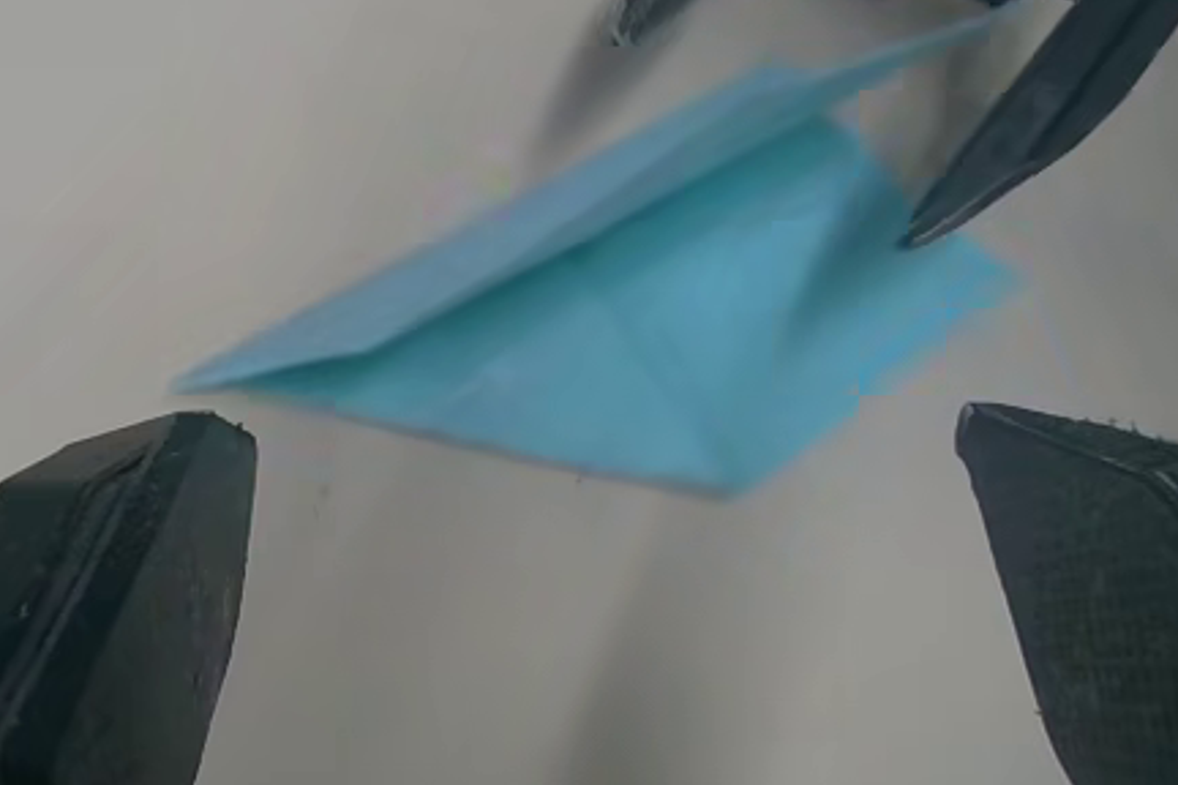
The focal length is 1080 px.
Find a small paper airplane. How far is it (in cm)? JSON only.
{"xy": [644, 287], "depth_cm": 20.9}
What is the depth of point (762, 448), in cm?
19.5
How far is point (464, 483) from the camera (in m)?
0.192
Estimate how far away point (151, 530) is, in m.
0.071
